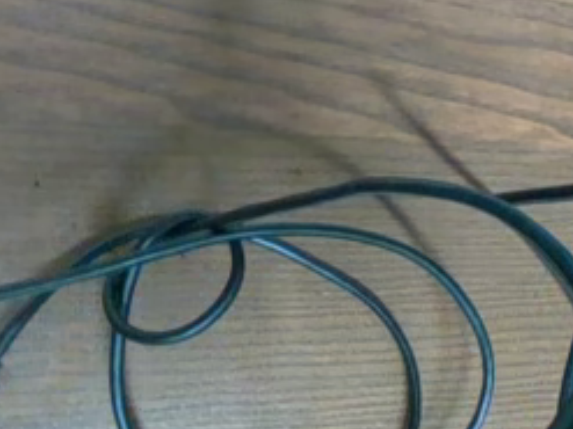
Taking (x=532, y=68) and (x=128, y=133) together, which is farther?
(x=532, y=68)

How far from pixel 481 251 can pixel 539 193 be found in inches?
1.74

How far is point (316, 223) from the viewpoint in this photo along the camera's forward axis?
1.060 feet

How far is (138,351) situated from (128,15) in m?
0.132

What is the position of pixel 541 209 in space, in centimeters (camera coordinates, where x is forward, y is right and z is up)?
(34.9, 12.2, 0.3)

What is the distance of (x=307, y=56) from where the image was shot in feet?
1.113

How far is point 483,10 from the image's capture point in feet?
1.202

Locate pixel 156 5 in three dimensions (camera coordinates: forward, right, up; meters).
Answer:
(0.330, -0.049, 0.083)

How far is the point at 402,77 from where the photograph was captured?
1.141ft

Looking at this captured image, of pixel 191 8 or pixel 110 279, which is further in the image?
pixel 191 8

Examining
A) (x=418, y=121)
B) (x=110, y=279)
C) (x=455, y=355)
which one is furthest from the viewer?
(x=418, y=121)

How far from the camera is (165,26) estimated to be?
1.078 ft

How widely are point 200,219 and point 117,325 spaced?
5.1 centimetres

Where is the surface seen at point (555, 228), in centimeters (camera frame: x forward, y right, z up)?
(34.8, 12.9, -0.6)

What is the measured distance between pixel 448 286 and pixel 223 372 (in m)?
0.103

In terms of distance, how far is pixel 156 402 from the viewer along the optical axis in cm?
29.4

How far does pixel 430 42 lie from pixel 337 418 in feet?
0.582

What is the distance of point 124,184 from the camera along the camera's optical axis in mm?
311

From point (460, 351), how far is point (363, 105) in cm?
11.7

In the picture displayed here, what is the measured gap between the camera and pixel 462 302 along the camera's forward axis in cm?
32.6

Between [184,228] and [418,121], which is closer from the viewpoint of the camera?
[184,228]

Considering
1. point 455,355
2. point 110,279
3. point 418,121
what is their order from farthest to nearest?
point 418,121 > point 455,355 > point 110,279

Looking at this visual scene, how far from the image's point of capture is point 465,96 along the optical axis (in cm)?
35.3
